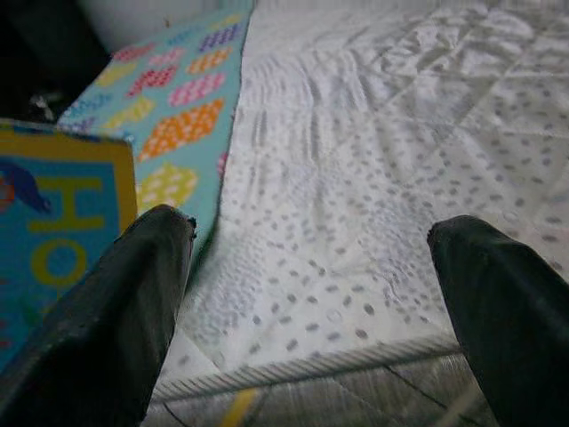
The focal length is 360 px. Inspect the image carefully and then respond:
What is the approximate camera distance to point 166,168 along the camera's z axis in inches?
19.80

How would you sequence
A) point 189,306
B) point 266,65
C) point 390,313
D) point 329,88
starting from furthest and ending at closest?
point 266,65 > point 329,88 > point 189,306 > point 390,313

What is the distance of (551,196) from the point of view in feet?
0.849

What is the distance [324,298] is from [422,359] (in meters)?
0.075

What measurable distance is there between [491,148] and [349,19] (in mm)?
545

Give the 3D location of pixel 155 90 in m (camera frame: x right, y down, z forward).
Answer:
(-0.295, -0.271, 0.813)

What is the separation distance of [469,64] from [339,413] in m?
0.418

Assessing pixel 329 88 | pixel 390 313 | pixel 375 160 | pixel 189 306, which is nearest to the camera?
pixel 390 313

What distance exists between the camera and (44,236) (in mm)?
234

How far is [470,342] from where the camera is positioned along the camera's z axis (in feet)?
0.272

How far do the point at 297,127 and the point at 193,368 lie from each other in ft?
1.038

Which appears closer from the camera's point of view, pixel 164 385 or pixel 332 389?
pixel 332 389

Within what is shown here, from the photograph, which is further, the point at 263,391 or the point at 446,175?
the point at 446,175

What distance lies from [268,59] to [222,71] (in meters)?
0.101

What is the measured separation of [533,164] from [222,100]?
0.487 meters

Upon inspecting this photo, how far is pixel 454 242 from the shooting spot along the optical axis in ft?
0.287

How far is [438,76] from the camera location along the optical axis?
0.440 meters

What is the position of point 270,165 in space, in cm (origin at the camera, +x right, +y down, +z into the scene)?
(-1.7, -5.3, 42.2)

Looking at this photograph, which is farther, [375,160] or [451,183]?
[375,160]

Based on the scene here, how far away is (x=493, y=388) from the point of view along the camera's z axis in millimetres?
75

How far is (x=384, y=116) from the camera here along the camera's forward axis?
1.368ft

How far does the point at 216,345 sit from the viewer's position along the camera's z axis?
257 millimetres

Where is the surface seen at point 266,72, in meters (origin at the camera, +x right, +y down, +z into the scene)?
(-0.036, -0.255, 0.668)
